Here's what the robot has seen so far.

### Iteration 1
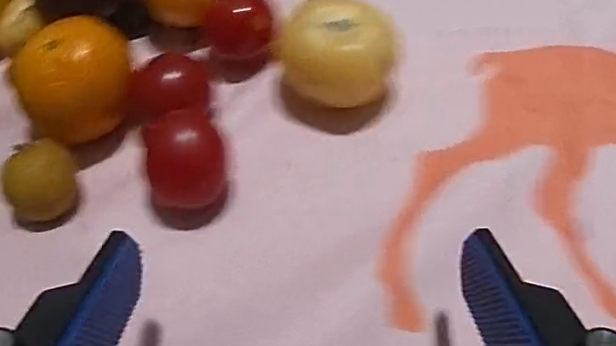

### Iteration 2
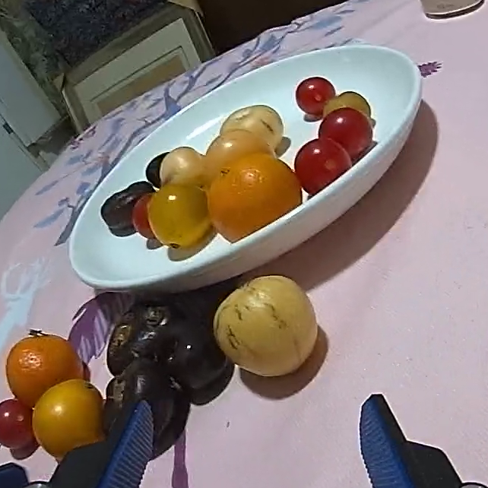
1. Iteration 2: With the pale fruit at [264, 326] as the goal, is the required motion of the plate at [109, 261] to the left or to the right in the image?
right
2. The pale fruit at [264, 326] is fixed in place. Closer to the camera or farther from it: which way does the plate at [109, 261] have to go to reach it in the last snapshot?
closer
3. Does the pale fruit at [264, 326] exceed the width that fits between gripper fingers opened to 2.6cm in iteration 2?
yes
